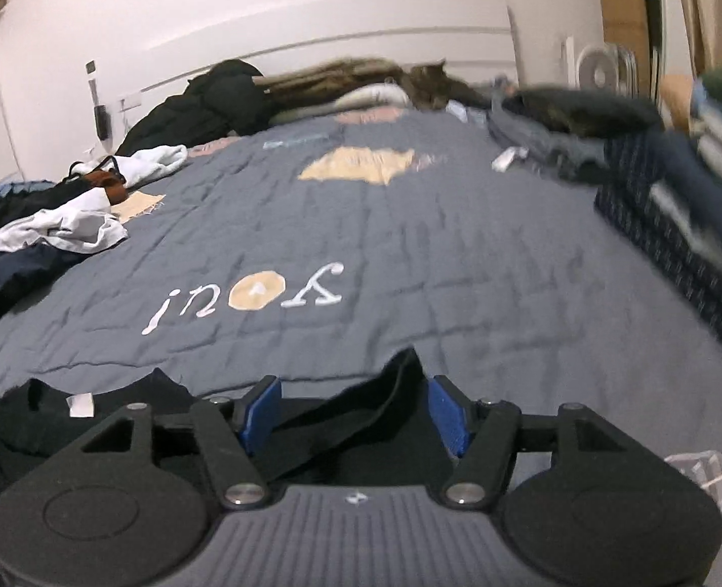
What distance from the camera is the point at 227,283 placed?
363 millimetres

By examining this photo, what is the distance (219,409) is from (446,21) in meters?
1.691

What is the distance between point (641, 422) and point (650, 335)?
3.24 inches

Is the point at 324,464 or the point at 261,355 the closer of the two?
the point at 324,464

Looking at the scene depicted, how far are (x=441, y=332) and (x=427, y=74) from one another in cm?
122.8

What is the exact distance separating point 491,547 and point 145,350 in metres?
0.324

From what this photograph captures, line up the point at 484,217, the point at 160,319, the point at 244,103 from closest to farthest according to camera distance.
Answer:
the point at 160,319, the point at 484,217, the point at 244,103

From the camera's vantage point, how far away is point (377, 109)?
1.117 m

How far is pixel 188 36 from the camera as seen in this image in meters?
1.240

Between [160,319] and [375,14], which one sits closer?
[160,319]

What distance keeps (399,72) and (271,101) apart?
50.0 centimetres

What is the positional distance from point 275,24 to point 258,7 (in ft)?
0.412

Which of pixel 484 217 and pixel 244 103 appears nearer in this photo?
pixel 484 217

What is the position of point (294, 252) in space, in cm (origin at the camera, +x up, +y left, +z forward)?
(4.4, 7.1, 40.1)

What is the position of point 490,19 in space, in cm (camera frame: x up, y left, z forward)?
(117.7, -56.1, 123.5)

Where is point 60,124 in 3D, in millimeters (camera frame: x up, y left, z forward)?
(939, 1658, 1426)

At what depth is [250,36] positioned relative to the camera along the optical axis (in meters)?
1.267

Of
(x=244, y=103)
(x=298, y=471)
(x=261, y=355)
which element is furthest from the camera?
(x=244, y=103)

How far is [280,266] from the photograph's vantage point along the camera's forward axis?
1.239ft

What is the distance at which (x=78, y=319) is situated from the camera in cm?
34.6

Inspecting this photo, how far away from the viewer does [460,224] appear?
1.316ft

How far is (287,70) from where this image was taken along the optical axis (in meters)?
1.345

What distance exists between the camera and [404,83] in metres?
1.205
